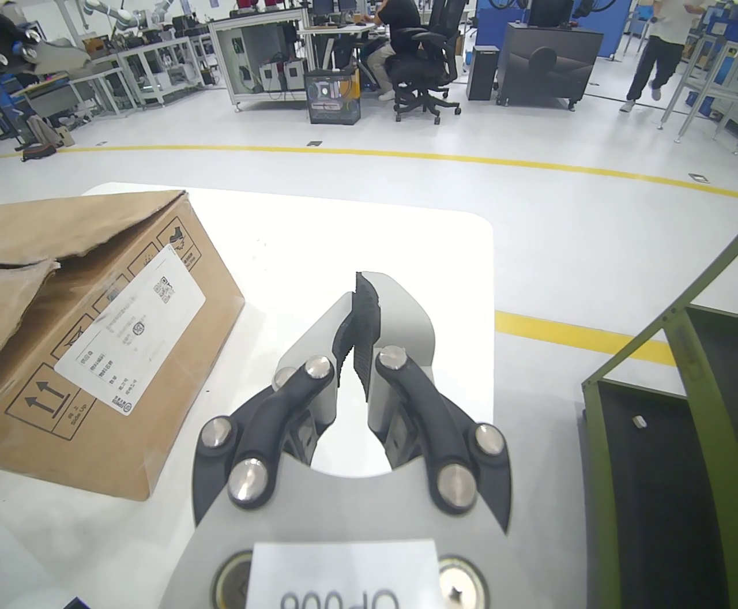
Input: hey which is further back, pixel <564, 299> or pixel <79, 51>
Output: pixel <79, 51>
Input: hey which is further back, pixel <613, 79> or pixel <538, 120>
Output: pixel <613, 79>
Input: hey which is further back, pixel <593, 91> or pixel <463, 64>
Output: pixel <463, 64>
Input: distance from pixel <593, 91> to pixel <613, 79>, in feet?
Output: 3.0
